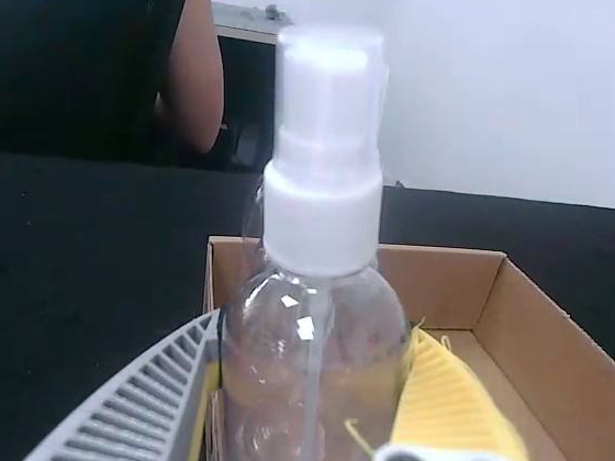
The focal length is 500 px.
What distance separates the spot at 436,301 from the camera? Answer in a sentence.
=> The distance from the camera to the spot at 436,301 is 11.2 in.
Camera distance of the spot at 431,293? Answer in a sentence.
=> The spot at 431,293 sits 11.0 in from the camera.
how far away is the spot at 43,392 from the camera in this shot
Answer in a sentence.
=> From the viewpoint of this photo, the spot at 43,392 is 8.3 in away.
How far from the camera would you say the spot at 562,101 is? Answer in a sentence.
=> The spot at 562,101 sits 35.0 in from the camera.
